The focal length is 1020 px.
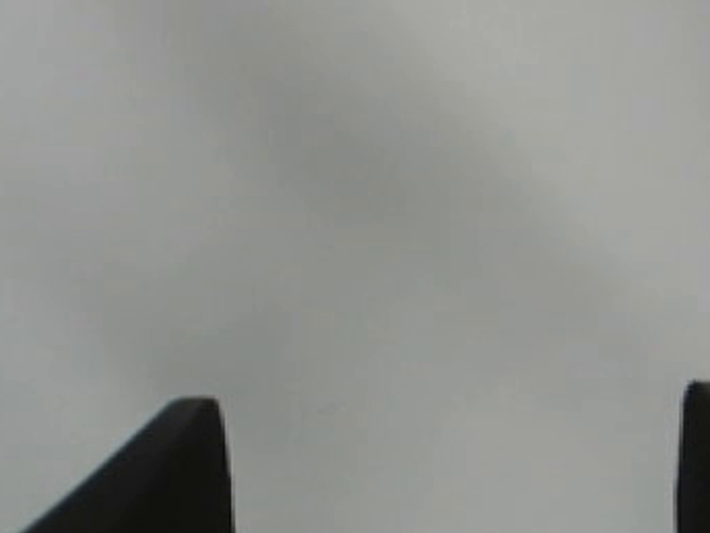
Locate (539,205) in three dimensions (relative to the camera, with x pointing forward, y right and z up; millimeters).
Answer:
(349, 64, 21)

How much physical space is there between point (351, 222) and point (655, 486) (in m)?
0.139

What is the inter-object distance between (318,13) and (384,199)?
67 mm

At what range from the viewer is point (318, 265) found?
0.344 meters

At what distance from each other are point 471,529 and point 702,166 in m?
0.150

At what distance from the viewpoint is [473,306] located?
346 millimetres

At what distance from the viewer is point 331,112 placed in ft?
1.137

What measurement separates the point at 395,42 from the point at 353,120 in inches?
1.23

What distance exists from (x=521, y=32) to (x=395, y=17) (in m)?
0.045

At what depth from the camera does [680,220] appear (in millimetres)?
351

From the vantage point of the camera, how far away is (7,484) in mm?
339

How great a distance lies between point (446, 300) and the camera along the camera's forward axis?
34.6 centimetres

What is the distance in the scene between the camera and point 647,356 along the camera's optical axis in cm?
34.9

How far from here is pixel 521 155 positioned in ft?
1.147

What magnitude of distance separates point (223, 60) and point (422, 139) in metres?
0.071

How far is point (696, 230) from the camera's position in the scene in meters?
0.352

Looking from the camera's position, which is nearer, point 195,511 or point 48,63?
point 195,511

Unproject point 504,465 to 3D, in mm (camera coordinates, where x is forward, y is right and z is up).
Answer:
(344, 51, -67)

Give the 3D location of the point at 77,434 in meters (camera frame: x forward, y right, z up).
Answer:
(0.340, -0.087, -0.053)

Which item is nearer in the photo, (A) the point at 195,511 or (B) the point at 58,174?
(A) the point at 195,511

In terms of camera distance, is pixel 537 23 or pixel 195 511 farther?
pixel 537 23
